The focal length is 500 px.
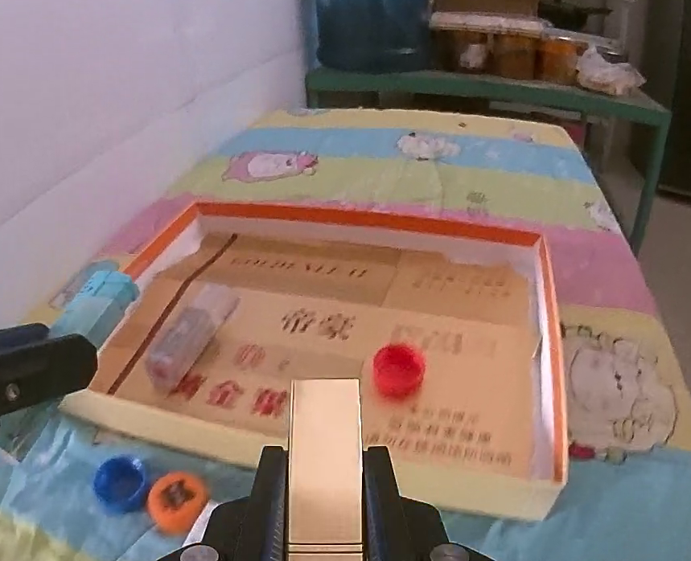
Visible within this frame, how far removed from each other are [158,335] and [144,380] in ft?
0.136

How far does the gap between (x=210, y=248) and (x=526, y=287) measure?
261mm

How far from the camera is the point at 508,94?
955mm

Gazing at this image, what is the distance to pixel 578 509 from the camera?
0.207 metres

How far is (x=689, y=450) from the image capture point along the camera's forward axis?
8.93 inches

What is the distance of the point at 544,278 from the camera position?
330 mm

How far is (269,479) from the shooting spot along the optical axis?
0.314 ft

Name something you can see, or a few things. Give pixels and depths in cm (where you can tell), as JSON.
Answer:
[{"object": "blue cap", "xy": [121, 481], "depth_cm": 22.6}, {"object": "box", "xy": [553, 345], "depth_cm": 27.0}, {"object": "clear lighter", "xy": [186, 340]}, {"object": "gold lighter", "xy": [323, 489], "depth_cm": 10.6}]

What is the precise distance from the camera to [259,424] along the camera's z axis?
26.0cm

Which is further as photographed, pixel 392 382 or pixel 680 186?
pixel 680 186

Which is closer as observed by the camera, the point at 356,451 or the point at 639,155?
the point at 356,451

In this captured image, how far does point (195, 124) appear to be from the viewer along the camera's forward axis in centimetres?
62.1

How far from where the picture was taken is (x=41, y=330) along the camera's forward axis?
159 millimetres

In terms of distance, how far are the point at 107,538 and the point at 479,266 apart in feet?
1.040

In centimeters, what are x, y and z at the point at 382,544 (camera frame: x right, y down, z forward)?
(0.7, 4.4, 7.4)

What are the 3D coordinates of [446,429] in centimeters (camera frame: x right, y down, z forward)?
(5.5, 7.9, 25.3)

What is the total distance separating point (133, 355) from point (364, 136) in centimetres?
46.8
